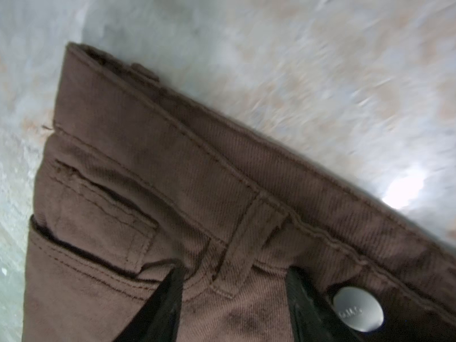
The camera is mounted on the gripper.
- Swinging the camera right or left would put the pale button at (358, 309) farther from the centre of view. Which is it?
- Left.
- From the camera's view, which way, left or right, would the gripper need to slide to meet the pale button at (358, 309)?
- Right.
